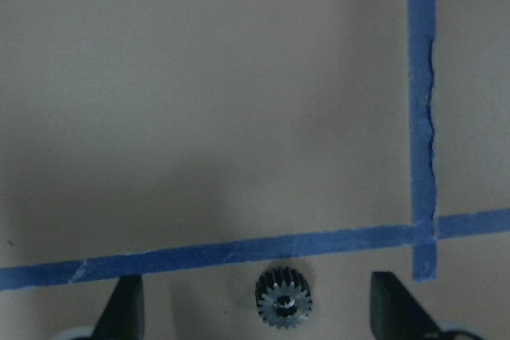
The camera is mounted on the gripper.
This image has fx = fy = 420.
[INFO] in-plane offset from the gripper's centerline to the small black toothed bearing gear at [283, 293]: Right 0.011 m / down 0.004 m
[INFO] the small black toothed bearing gear at [283, 293] camera range: 0.164 m
